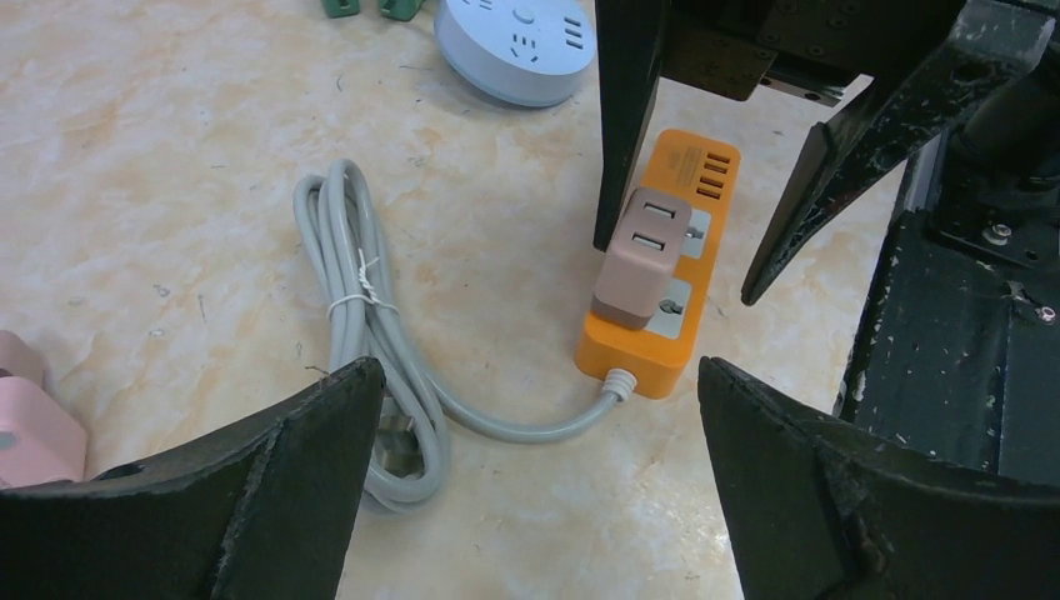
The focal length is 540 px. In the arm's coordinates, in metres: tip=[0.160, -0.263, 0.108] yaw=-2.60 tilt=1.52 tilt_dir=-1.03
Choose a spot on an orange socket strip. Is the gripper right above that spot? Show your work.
Orange socket strip: pixel (694, 165)
Spot straight below the gripper: (529, 485)
Error right in the picture ≈ 0.089 m
Error up in the picture ≈ 0.167 m
Picture right, in the arm's axes = (cos(yaw), sin(yaw)) = (cos(-2.60), sin(-2.60)) = (-0.857, -0.516)
Picture up, in the arm's axes = (-sin(yaw), cos(yaw)) = (0.516, -0.857)
Move = error right × picture right + error up × picture up = 0.089 × (-0.857, -0.516) + 0.167 × (0.516, -0.857) = (0.010, -0.189) m
Goal = tip + move = (0.160, -0.263) + (0.010, -0.189) = (0.170, -0.452) m
Length of the move = √(0.010² + (-0.189)²) = 0.189 m
Lined up (within 0.02 m)? 0.189 ≥ 0.02, so no
